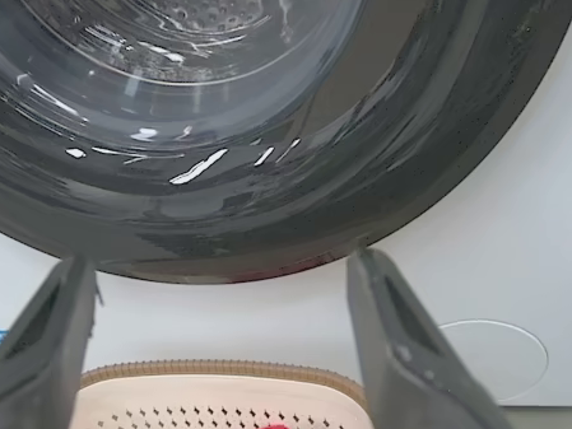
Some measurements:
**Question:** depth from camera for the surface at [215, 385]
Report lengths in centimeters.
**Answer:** Around 52.5 cm.

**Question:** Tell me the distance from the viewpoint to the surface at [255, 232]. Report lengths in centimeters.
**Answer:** Roughly 43.3 cm.

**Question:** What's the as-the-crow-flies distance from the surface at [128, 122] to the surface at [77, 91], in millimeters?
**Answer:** Approximately 44 mm.

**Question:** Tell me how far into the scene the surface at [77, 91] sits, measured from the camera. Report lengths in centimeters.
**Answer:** Its depth is about 42.7 cm.

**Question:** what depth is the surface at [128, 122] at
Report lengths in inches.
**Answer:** Roughly 16.8 in from the viewpoint.

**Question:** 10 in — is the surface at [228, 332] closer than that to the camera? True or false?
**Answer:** False

